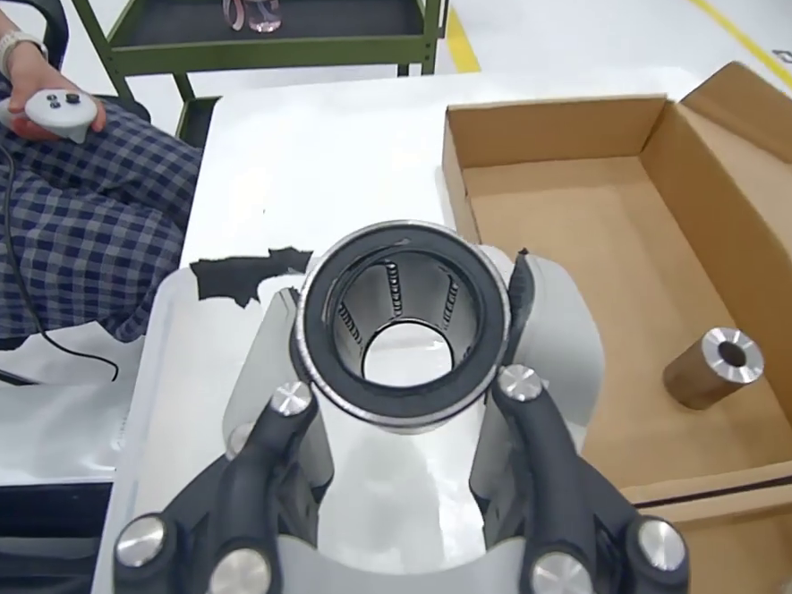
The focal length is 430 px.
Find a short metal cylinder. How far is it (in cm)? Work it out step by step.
Position in the image: (712, 369)
Edges: (668, 391), (755, 343)
Size in the image = √((755 - 668)² + (391 - 343)²) = 99 px
Real size ≈ 6.3 cm
Distance = focal length · real size / size in the image = 430 · 6.3 / 99 = 27.4 cm
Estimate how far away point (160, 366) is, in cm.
21.9
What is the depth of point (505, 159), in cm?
42.0
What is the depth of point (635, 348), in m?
0.316
